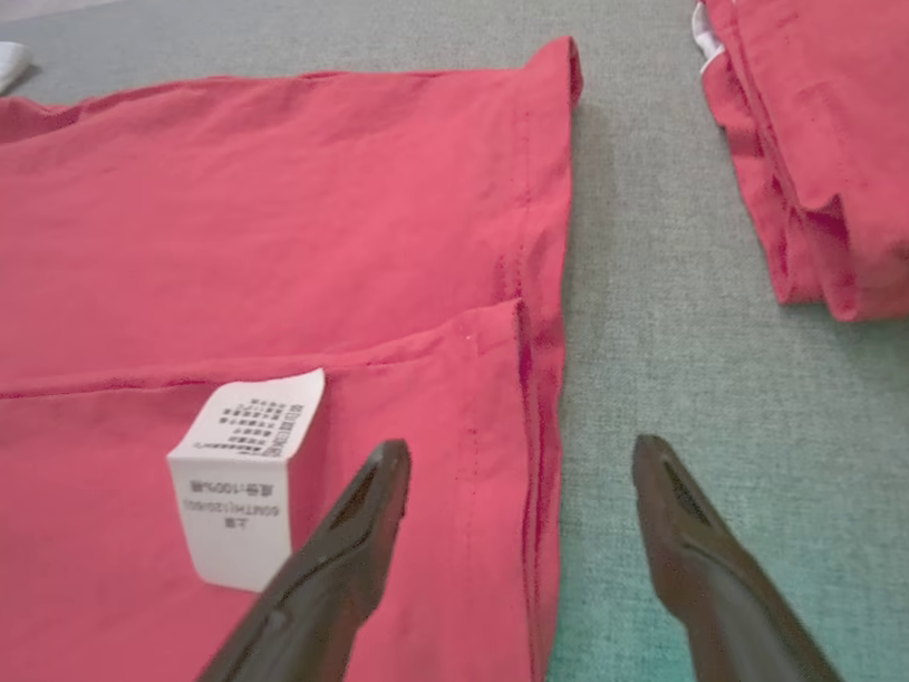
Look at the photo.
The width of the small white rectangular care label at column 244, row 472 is 26 mm.
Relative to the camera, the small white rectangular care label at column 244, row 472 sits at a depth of 114 mm.
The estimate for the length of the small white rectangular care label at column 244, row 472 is 48 mm.
